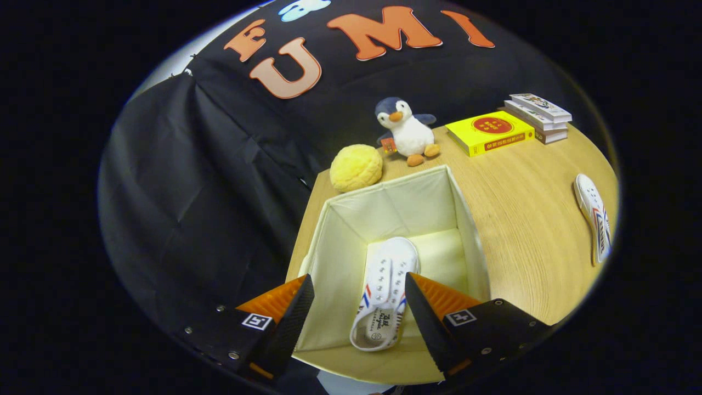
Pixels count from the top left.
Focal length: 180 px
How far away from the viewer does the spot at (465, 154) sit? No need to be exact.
43cm.
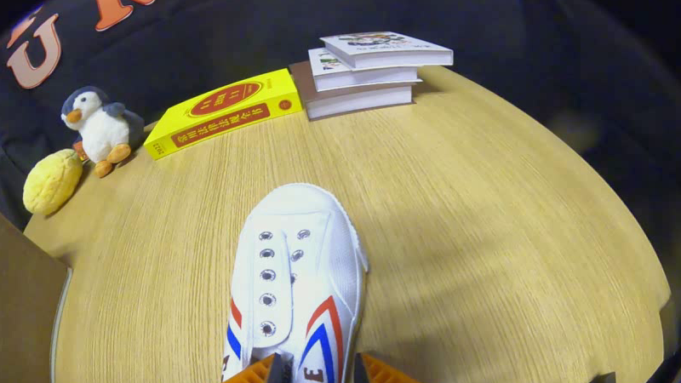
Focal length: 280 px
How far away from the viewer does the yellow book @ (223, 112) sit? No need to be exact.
40cm.
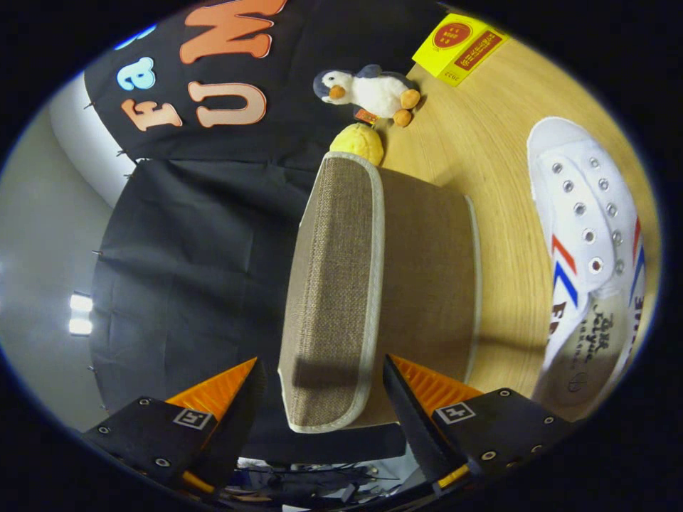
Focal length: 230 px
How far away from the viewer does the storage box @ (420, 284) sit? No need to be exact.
18cm.
